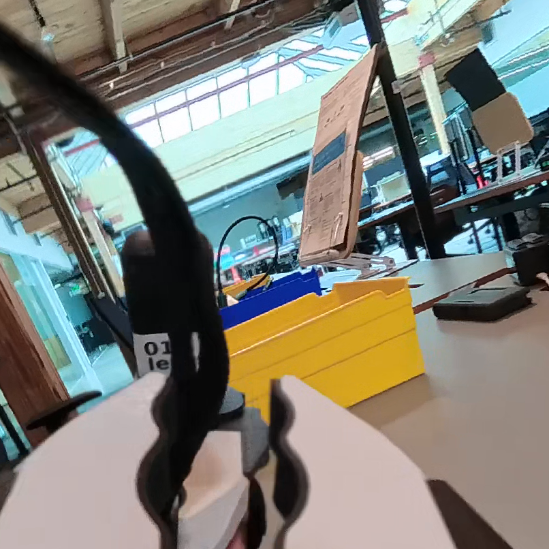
what depth is pixel x=62, y=498 at
(in cm)
8
If I'm looking through this camera, how far away is pixel x=509, y=480, in cm?
33
Tell me the distance between the camera and pixel x=372, y=422. (in cm)
50
What distance is pixel x=212, y=278 from the camera at, in cm?
14
Roughly how far is pixel x=372, y=422 from pixel x=509, y=480 in the actual scene, in cm?
18
